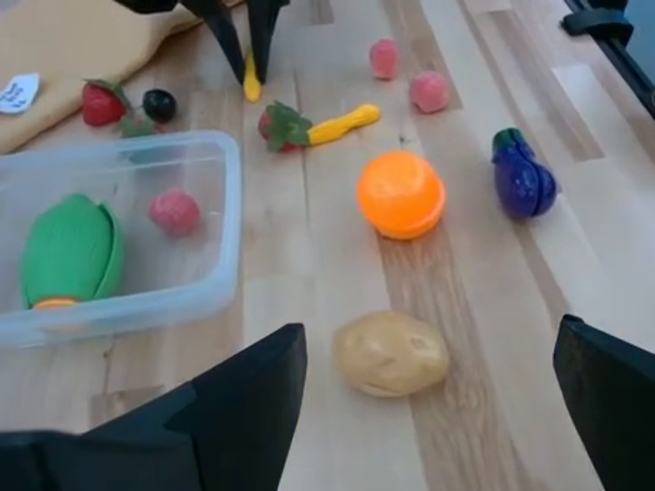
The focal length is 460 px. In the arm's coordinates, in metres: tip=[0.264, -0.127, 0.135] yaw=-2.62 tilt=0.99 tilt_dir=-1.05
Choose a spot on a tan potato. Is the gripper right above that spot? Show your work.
Tan potato: pixel (390, 355)
Going straight down, the gripper lands at: (404, 477)
Gap right in the image ≈ -0.006 m
Gap up in the image ≈ 0.047 m
Image right, in the arm's axes = (cos(yaw), sin(yaw)) = (cos(-2.62), sin(-2.62)) = (-0.867, -0.498)
Image up, in the arm's axes = (-sin(yaw), cos(yaw)) = (0.498, -0.867)
Move = gap right * image right + gap up * image up = -0.006 * (-0.867, -0.498) + 0.047 * (0.498, -0.867) = (0.029, -0.038) m
Goal = tip + move = (0.264, -0.127) + (0.029, -0.038) = (0.293, -0.165) m
Distance to move = sqrt(0.029^2 + (-0.038)^2) = 0.048 m
Lined up (within 0.02 m)? 0.048 >= 0.02, so no
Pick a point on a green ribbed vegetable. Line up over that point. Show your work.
Green ribbed vegetable: pixel (71, 268)
Going straight down, the gripper lands at: (404, 477)
Gap right in the image ≈ -0.178 m
Gap up in the image ≈ 0.094 m
Image right, in the arm's axes = (cos(yaw), sin(yaw)) = (cos(-2.62), sin(-2.62)) = (-0.867, -0.498)
Image up, in the arm's axes = (-sin(yaw), cos(yaw)) = (0.498, -0.867)
Move = gap right * image right + gap up * image up = -0.178 * (-0.867, -0.498) + 0.094 * (0.498, -0.867) = (0.201, 0.007) m
Goal = tip + move = (0.264, -0.127) + (0.201, 0.007) = (0.465, -0.120) m
Distance to move = sqrt(0.201^2 + 0.007^2) = 0.201 m
Lined up before the move (within 0.02 m)? 0.201 >= 0.02, so no
